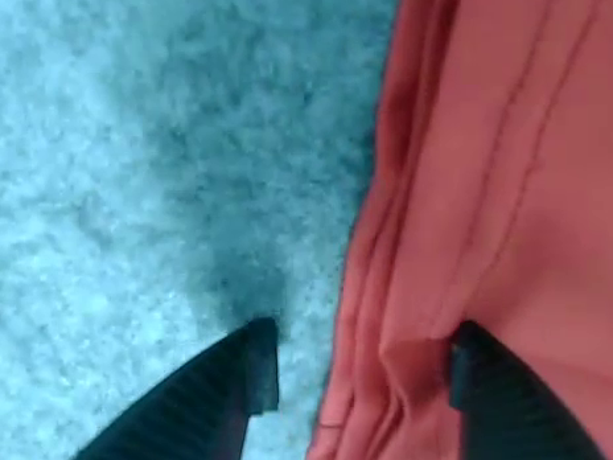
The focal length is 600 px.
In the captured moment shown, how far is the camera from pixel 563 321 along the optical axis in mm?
119

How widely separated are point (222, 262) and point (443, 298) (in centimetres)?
4.2

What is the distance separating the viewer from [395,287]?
11.2 cm

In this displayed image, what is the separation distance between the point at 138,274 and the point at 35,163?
27mm

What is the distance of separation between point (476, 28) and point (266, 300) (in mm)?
62

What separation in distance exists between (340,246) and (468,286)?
25 mm

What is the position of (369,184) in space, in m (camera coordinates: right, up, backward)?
(0.011, 0.008, -0.108)

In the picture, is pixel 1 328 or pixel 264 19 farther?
pixel 1 328

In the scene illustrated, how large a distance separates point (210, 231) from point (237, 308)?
0.058 ft

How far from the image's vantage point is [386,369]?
0.387 feet

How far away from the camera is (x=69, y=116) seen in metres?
0.100

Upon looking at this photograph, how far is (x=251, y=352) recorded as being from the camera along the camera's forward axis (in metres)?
0.110

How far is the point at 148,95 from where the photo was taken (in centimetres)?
9.9

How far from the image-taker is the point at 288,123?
0.102 m

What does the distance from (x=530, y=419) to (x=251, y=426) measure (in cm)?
6.1

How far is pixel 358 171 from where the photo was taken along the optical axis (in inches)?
4.21

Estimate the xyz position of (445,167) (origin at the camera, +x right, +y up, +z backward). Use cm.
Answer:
(2.4, 1.1, -10.4)

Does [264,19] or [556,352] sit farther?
[556,352]

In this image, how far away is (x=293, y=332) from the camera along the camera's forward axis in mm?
122

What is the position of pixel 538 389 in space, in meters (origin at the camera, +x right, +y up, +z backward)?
(0.039, -0.027, -0.101)

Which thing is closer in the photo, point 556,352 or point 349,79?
point 349,79
